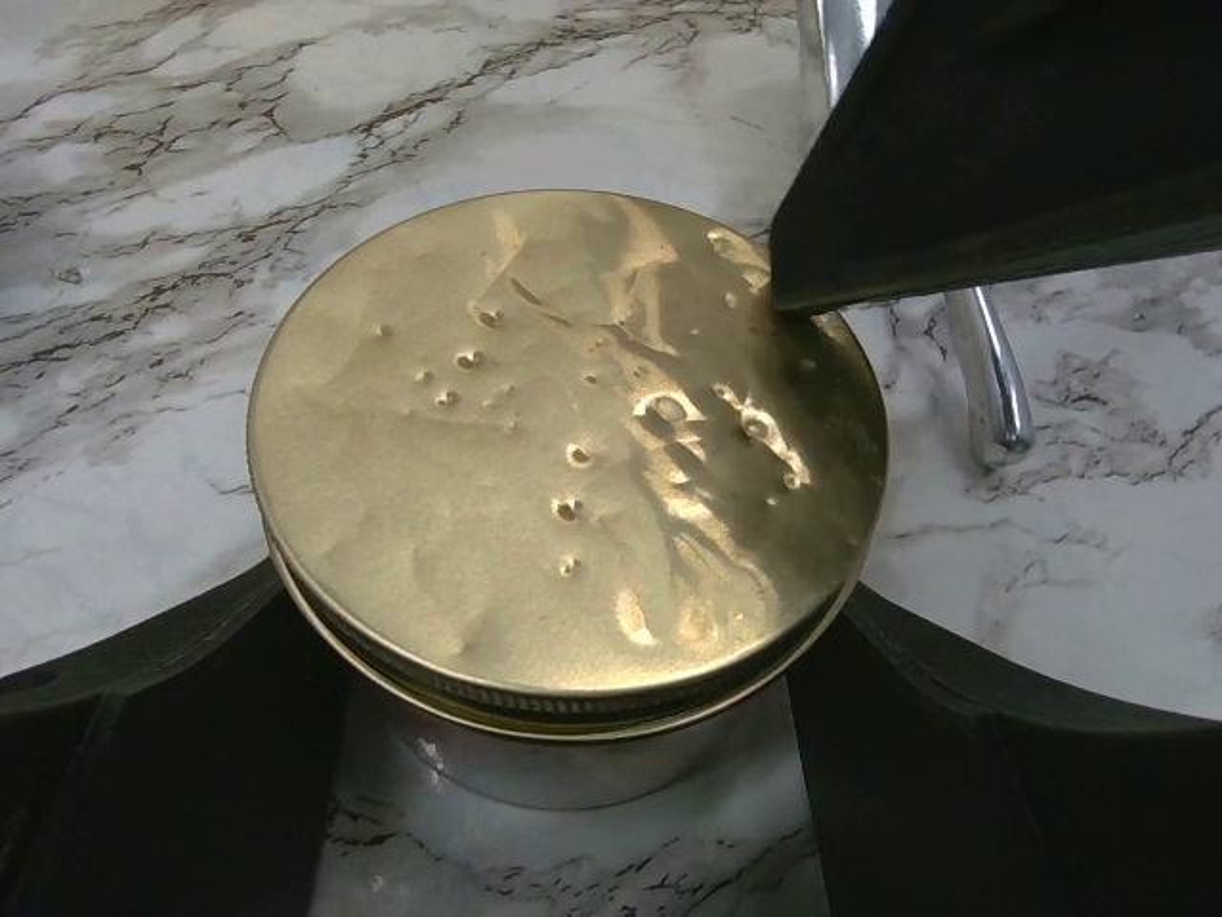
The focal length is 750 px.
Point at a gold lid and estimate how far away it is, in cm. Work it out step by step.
Pixel: (562, 478)
Edge pixels: (251, 461), (884, 461)
Size in pixels = 884 - 251 = 633 px
Physical size ≈ 7.8 cm
Distance from the camera = focal length × physical size / size in pixels = 750 × 7.8 / 633 = 9.2 cm
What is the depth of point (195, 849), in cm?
8.2
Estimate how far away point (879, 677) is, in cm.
9.1
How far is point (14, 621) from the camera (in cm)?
13.7
